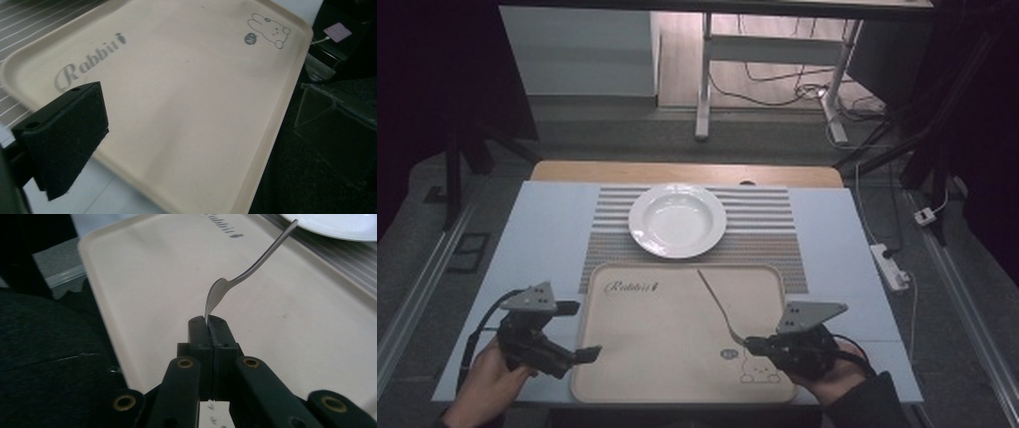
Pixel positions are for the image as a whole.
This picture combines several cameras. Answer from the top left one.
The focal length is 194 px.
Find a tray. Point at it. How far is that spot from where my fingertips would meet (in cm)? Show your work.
Where the fingertips would meet: pixel (197, 98), depth ~ 10.8 cm
Tray: pixel (178, 89), depth ~ 22.3 cm
Ahead = object depth - fingertip depth = 22.3 - 10.8 = 11.5 cm
Right of the fingertips ~ -1.7 cm
Down from the fingertips ~ -1.5 cm
Straight-line distance = sqrt(ahead**2 + right**2 + down**2) = sqrt(11.5**2 + (-1.7)**2 + (-1.5)**2) = 11.7 cm
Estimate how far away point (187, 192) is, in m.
0.171
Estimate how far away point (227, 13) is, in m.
0.318
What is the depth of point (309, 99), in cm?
8.0
